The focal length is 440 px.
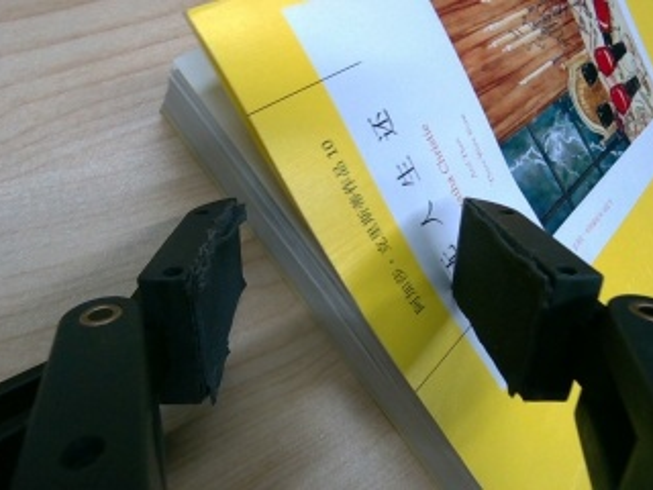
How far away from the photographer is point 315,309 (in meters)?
0.114

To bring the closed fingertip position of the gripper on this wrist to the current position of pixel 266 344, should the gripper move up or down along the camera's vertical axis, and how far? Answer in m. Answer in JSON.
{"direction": "down", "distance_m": 0.029}

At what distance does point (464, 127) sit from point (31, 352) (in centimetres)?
11.7

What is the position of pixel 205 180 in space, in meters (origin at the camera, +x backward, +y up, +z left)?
(-0.116, 0.017, 0.032)

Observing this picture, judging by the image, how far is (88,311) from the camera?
0.068 meters

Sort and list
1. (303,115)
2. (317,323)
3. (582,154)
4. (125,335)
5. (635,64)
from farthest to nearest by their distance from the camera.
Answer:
(635,64), (582,154), (317,323), (303,115), (125,335)

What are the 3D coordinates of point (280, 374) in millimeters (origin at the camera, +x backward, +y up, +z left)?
(-109, -32, 11)

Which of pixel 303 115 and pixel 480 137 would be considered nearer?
pixel 303 115

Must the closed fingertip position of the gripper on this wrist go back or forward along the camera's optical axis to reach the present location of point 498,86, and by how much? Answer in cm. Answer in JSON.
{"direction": "forward", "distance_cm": 2.4}

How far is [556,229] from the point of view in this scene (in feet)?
0.443

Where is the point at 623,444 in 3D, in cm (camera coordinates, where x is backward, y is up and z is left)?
(-6.4, -2.9, -4.3)

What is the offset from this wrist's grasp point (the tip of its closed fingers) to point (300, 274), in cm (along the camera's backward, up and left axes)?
(-0.2, -1.2, 1.0)

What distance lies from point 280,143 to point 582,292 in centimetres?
6.2

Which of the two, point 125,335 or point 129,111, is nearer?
point 125,335

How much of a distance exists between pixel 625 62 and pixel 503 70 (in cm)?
7.6

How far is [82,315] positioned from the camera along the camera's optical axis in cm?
6.7

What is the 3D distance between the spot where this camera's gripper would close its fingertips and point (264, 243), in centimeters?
2.2

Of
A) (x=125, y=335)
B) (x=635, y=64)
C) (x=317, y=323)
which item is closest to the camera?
(x=125, y=335)

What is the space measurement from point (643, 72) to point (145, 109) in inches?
7.45

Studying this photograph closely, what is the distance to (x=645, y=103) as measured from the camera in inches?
6.89

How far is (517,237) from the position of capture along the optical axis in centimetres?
8.1

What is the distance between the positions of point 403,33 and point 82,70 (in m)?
0.082

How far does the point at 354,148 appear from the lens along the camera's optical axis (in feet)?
0.336

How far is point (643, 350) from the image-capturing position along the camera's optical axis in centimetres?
6.0

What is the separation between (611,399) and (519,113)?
0.094m

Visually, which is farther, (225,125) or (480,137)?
(480,137)

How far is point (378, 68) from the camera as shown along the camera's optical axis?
0.358 feet
